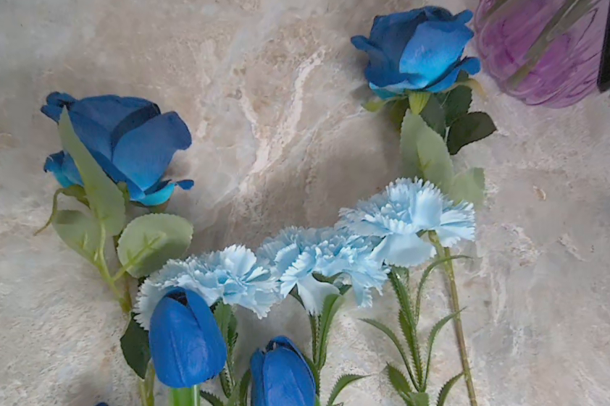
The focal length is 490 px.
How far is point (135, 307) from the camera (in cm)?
23.8
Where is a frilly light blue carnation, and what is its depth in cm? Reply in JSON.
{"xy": [408, 210], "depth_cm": 25.6}
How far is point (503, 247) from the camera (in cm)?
32.6
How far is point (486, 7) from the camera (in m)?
0.329
